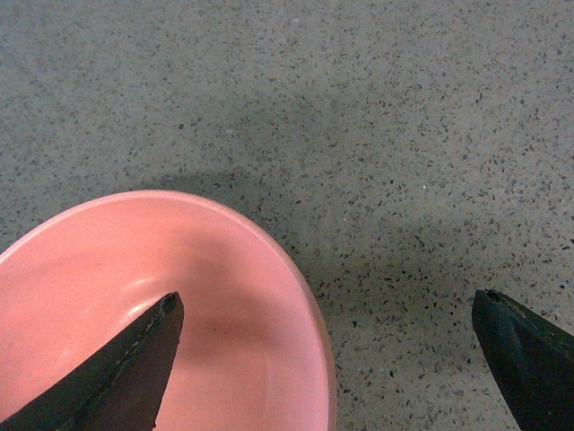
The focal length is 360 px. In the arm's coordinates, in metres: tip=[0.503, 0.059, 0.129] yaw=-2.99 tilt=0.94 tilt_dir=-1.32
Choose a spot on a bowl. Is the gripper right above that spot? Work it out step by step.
Bowl: pixel (254, 368)
Where the gripper would land: (315, 302)
Gap right in the image ≈ -0.029 m
Gap up in the image ≈ -0.017 m
Image right, in the arm's axes = (cos(yaw), sin(yaw)) = (cos(-2.99), sin(-2.99)) = (-0.989, -0.151)
Image up, in the arm's axes = (-sin(yaw), cos(yaw)) = (0.151, -0.989)
Move = gap right × image right + gap up × image up = -0.029 × (-0.989, -0.151) + (-0.017) × (0.151, -0.989) = (0.026, 0.021) m
Goal = tip + move = (0.503, 0.059) + (0.026, 0.021) = (0.529, 0.080) m
Distance to move = √(0.026² + 0.021²) = 0.033 m
Lined up (within 0.02 m)? 0.033 ≥ 0.02, so no
